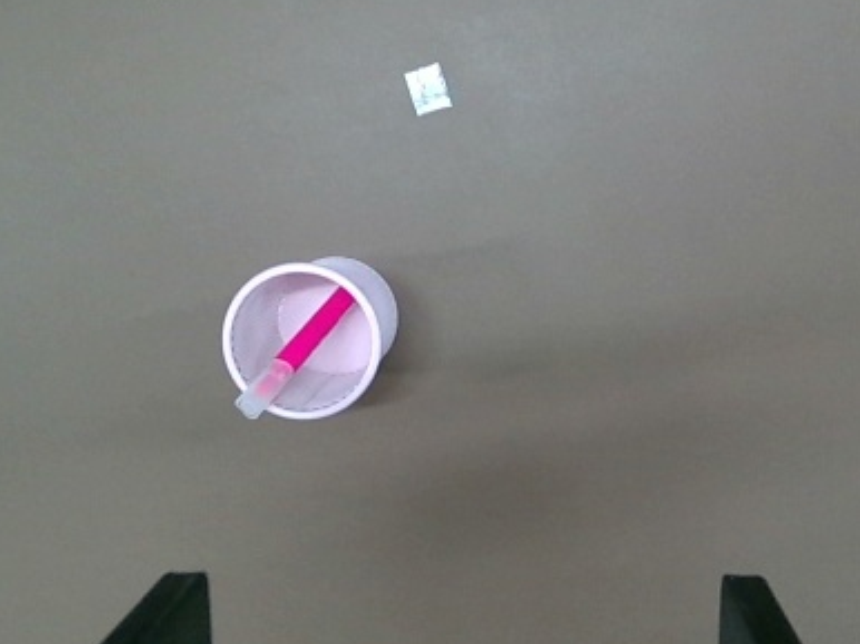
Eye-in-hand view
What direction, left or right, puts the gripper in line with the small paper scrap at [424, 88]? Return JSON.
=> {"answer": "left"}
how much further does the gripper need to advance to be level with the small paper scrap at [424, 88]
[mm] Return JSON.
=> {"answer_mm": 417}
